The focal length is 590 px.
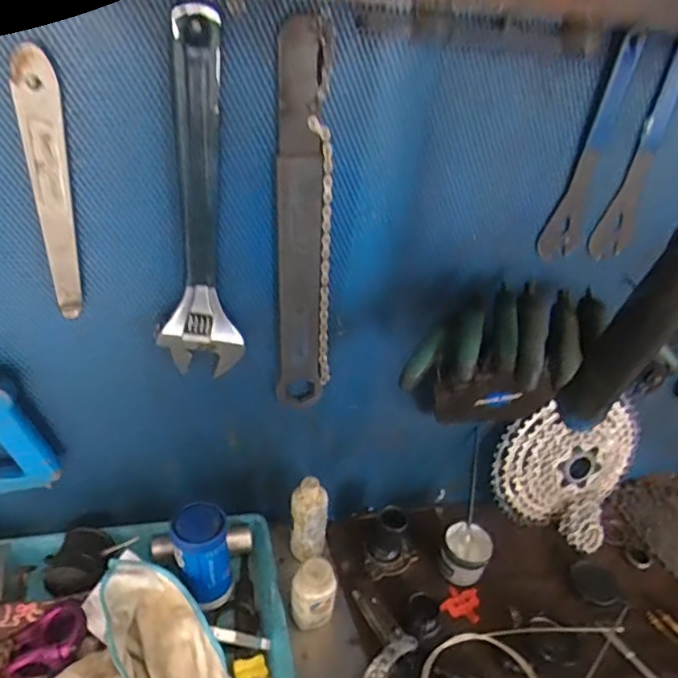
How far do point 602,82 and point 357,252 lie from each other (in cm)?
23.8

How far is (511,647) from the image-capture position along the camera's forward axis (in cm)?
60.5

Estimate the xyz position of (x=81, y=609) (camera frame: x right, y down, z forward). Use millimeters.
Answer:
(-246, 258, 545)

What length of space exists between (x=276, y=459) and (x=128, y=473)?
16.0 centimetres

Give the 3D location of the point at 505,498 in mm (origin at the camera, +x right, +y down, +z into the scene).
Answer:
(205, 197, 724)

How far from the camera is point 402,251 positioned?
1.764 ft

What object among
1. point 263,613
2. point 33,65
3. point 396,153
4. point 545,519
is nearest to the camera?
point 33,65

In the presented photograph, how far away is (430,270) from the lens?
554 mm

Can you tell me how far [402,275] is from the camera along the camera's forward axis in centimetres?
55.2

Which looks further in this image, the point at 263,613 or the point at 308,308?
the point at 263,613

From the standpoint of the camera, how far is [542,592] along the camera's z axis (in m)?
0.692

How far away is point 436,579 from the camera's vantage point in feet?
2.213

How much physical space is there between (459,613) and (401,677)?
0.339 feet

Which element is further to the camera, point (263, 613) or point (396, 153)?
point (263, 613)

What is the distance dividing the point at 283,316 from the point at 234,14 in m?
0.242

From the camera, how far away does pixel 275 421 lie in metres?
0.615

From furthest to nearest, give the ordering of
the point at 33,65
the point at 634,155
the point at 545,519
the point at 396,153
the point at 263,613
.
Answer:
the point at 545,519 > the point at 263,613 > the point at 634,155 > the point at 396,153 > the point at 33,65

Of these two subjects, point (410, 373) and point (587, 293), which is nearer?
point (410, 373)

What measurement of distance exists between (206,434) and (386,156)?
12.88 inches

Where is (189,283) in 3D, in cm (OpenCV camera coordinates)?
(-12.4, -4.6, 48.7)

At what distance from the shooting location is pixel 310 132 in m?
0.447

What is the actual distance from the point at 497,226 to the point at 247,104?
252 mm

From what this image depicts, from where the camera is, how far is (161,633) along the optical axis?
21.02 inches
